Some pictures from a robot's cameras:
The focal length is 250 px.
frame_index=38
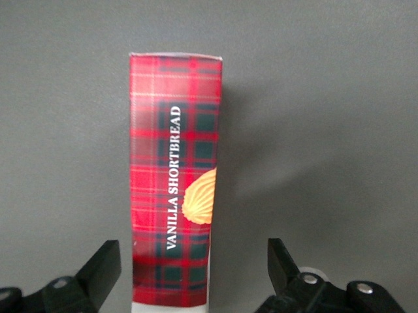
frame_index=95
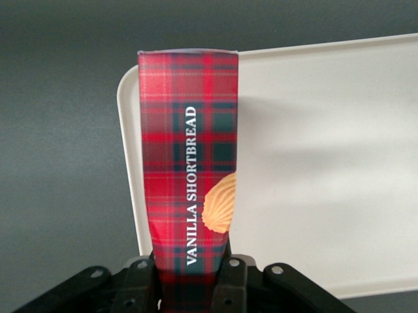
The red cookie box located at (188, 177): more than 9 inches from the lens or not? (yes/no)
no
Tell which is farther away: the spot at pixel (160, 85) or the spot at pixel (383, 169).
spot at pixel (383, 169)
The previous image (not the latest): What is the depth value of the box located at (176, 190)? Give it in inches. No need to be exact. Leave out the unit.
5
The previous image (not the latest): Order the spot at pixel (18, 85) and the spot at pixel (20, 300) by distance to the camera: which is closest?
spot at pixel (20, 300)
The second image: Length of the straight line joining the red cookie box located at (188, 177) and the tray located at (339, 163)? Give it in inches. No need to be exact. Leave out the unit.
9
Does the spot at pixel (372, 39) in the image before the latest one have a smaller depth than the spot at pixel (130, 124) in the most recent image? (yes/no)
yes
